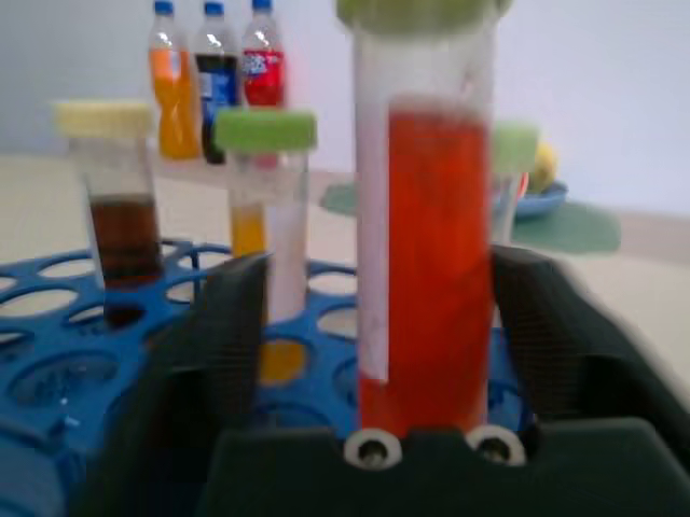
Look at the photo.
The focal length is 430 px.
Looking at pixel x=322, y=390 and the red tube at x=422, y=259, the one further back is pixel x=322, y=390.
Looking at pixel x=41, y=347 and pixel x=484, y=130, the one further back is pixel x=41, y=347.
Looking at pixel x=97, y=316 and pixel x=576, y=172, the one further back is pixel x=576, y=172.
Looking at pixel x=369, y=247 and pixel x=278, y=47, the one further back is pixel x=278, y=47.
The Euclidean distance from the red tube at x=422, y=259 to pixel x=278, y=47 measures 65.9 centimeters.
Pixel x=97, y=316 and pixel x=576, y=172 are 55.9 centimeters apart.
